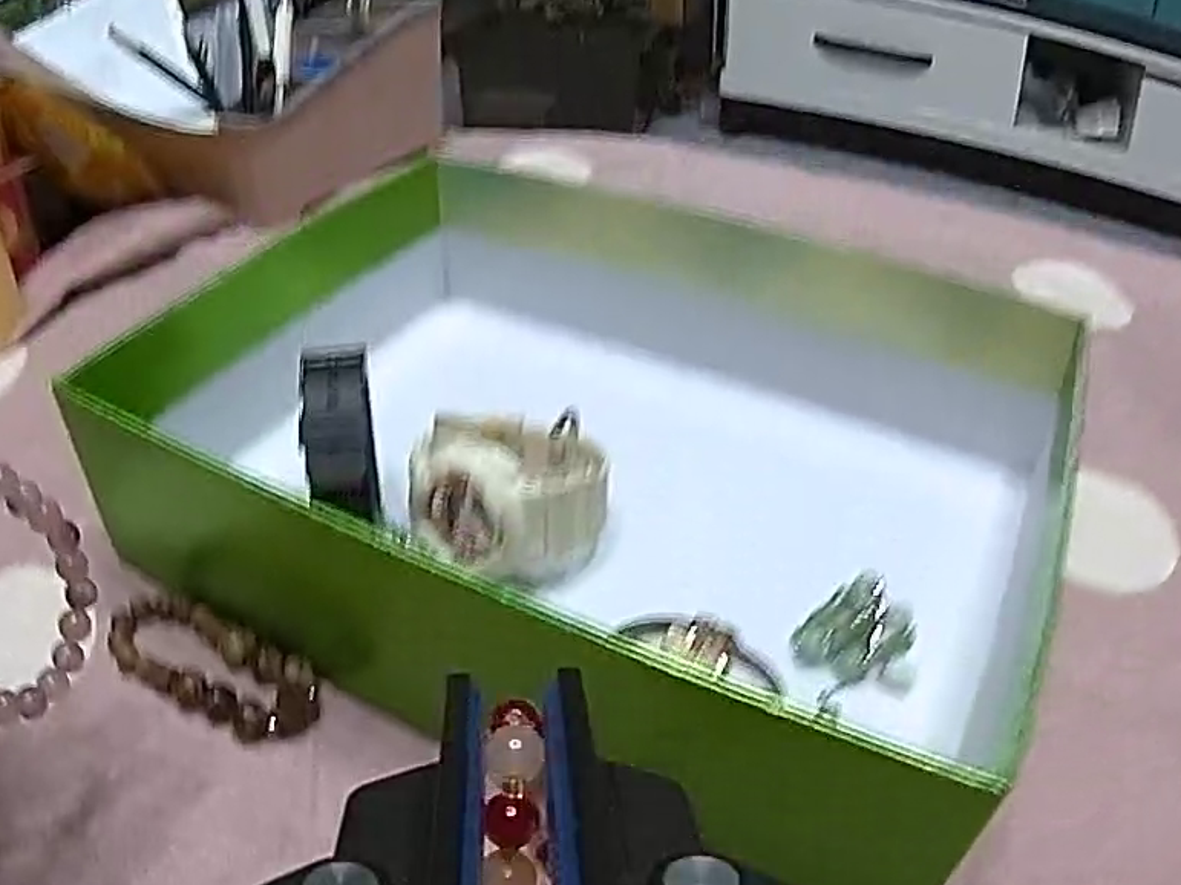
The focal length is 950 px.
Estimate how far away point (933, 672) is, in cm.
25.9
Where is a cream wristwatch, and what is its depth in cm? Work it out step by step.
Location: (512, 498)
Edges: (409, 496), (607, 496)
Size in pixels = 607 - 409 = 198 px
Actual size: about 6.1 cm
Depth = focal length * actual size / size in pixels = 950 * 6.1 / 198 = 29.3 cm
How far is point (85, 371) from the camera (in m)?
0.27
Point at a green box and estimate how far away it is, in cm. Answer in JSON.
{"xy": [852, 816], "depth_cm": 17.3}
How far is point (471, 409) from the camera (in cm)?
36.9
